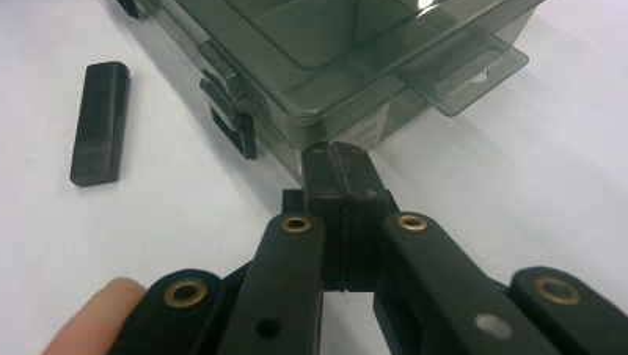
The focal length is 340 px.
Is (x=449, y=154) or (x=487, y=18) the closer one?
(x=487, y=18)

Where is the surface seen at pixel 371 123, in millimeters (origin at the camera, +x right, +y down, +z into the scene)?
(20, -19, 118)

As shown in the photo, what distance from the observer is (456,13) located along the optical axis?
0.383 feet

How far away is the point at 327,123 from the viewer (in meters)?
0.097

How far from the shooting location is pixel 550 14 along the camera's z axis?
184 mm

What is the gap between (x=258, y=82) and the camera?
10.0cm

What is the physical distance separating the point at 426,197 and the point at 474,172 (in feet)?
0.078

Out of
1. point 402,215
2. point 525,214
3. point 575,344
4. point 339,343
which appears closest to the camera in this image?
point 575,344

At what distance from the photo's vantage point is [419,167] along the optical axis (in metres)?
0.138

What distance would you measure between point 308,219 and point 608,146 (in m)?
0.141

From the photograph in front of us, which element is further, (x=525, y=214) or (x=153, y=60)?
(x=153, y=60)

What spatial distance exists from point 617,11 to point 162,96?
0.782ft

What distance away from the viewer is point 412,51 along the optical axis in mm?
106

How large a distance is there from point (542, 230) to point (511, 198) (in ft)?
0.049

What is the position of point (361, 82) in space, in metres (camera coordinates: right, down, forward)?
(0.014, -0.027, 0.098)

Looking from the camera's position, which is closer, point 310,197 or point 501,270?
point 310,197

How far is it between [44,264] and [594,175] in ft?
0.684

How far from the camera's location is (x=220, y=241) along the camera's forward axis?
0.401 ft

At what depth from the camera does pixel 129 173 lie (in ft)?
0.449

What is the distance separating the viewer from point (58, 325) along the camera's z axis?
10.8 cm

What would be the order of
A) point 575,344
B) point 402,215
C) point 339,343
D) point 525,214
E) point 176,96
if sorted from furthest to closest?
point 176,96 > point 525,214 > point 339,343 > point 402,215 > point 575,344

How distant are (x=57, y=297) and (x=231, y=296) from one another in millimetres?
90

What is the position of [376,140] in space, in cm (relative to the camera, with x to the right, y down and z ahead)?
(2.5, -1.5, 13.7)
